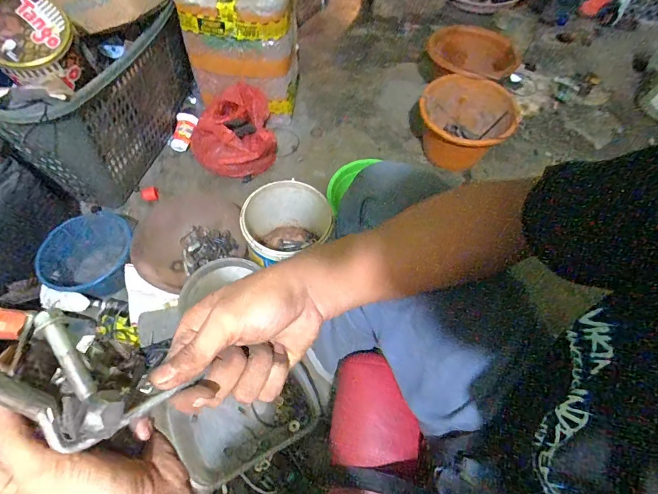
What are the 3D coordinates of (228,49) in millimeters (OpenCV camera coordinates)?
(-238, -469, 918)

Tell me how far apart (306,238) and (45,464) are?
28.87 inches

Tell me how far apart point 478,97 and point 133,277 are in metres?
0.955

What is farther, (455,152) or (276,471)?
(455,152)

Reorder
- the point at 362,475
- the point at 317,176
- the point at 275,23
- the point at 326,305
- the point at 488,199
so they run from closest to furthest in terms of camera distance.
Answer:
the point at 326,305, the point at 488,199, the point at 362,475, the point at 275,23, the point at 317,176

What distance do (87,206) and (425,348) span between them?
82.0 cm

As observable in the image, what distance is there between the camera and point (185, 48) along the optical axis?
0.941 m

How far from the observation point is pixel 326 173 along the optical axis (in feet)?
3.382

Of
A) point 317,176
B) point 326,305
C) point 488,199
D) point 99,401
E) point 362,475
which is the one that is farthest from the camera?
point 317,176

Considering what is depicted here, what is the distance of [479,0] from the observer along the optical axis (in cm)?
145.6

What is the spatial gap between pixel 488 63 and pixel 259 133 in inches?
36.70

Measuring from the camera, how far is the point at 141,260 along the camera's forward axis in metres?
0.827

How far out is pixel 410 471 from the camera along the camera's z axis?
1.602ft

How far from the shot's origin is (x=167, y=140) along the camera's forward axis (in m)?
1.048

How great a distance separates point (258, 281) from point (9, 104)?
2.288 feet

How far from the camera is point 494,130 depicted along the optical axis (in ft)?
3.551

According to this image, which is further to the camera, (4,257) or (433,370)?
(4,257)

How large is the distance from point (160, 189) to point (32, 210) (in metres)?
0.270

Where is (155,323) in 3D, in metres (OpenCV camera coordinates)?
(-0.354, 0.156, 0.789)

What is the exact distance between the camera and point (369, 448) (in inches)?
21.00

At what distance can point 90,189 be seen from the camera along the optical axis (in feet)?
2.916

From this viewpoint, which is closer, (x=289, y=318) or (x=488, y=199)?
(x=289, y=318)

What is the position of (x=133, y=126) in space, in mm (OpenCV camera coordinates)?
(-449, -277, 891)
